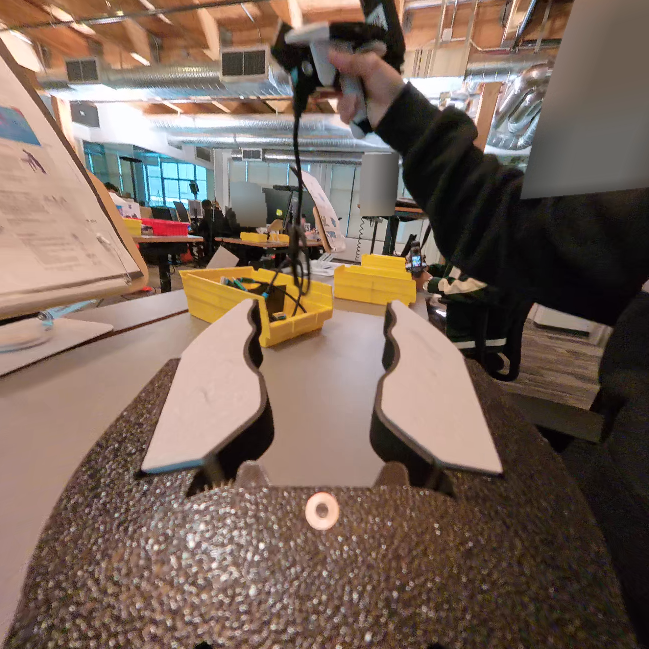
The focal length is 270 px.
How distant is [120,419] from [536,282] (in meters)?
0.460

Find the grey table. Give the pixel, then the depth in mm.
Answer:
(316, 386), 410 mm

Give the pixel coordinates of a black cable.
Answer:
[297,158]

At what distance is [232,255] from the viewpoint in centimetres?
356.0

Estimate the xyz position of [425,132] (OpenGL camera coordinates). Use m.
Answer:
(0.138, 0.262, -0.372)

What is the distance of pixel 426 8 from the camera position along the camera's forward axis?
10.256 ft

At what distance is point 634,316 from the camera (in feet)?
0.855

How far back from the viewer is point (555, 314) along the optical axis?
348.0 cm

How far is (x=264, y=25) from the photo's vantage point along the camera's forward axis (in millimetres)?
3597

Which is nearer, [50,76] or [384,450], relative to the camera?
[384,450]

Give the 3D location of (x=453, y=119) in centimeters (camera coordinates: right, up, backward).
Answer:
(17.2, 27.4, -36.3)

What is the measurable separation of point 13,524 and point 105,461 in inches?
9.92

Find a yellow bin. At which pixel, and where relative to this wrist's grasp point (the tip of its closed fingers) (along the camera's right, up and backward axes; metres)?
(224,298), offset (-0.197, 0.040, -0.396)

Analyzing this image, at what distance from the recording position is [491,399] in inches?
2.97

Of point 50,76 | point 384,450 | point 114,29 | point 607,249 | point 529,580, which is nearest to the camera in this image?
point 529,580

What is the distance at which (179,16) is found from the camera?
323.0 centimetres

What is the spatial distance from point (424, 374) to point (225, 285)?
0.505 metres

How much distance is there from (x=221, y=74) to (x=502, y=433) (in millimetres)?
4793

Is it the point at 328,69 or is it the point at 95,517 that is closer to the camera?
the point at 95,517

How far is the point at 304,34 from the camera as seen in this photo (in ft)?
1.115

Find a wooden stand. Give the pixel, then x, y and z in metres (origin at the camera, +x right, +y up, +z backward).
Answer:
(138, 266), at (-0.360, 0.113, -0.527)
